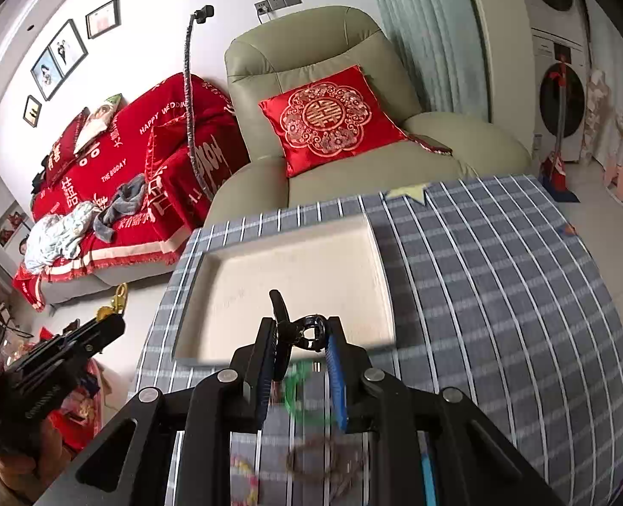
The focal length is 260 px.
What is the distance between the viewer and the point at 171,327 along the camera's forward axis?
0.390 m

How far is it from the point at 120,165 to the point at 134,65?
2.386 feet

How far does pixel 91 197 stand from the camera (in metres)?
1.433

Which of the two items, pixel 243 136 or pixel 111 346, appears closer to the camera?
pixel 243 136

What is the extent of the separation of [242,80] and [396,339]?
1.130m

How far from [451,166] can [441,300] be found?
18.06 inches

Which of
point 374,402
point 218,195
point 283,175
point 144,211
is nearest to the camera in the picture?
point 374,402

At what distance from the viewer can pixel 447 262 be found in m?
0.326

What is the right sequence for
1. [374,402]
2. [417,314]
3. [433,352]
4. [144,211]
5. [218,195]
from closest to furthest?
1. [374,402]
2. [433,352]
3. [417,314]
4. [218,195]
5. [144,211]

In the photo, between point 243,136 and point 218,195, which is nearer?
point 218,195

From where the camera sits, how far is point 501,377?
204 mm

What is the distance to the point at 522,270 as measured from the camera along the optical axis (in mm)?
274

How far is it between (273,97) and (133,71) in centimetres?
125.3

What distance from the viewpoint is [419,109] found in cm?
94.3

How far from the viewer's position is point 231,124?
1.265 m

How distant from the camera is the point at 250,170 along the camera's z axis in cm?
84.6

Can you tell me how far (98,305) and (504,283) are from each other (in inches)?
86.17

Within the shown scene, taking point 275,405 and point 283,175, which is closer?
point 275,405

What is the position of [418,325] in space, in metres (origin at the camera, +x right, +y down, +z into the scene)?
(0.125, 0.083, 0.282)

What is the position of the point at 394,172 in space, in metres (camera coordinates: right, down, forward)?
(0.219, -0.213, 0.649)

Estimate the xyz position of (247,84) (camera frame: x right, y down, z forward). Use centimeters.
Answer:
(-26.1, -71.8, 92.8)

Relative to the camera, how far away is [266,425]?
24.6cm

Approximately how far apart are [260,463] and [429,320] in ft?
0.832
